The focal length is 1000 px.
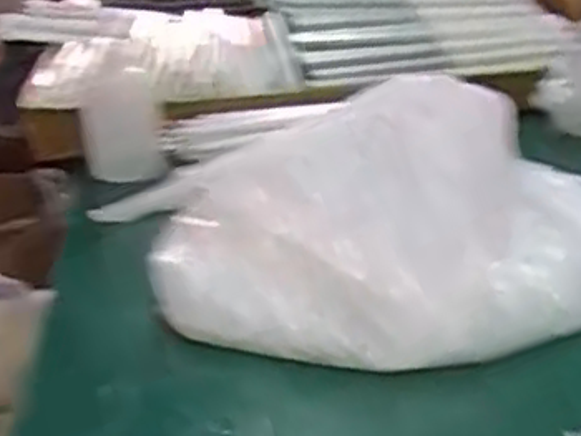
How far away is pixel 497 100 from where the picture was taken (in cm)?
67.3

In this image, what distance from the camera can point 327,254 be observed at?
51.3 centimetres

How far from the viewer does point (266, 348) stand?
53.1 centimetres

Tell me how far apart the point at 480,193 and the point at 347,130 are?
91 millimetres

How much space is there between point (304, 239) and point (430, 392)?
0.101m

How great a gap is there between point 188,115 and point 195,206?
0.231 metres

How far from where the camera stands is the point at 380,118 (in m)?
0.586

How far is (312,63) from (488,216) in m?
0.392

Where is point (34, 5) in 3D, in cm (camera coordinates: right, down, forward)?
(-31.3, -26.1, 126.3)

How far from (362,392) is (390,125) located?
169 millimetres

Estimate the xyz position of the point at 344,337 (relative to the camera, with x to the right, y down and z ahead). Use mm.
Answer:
(28, 62, 513)

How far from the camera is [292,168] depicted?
543mm

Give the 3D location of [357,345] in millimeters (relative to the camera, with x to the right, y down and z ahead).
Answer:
(35, 66, 511)

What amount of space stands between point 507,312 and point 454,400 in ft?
0.198

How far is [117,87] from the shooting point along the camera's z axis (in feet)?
2.885

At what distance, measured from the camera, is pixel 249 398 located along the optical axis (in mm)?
499

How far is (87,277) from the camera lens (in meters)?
0.710

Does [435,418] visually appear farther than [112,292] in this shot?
No

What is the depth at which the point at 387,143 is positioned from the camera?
1.888ft
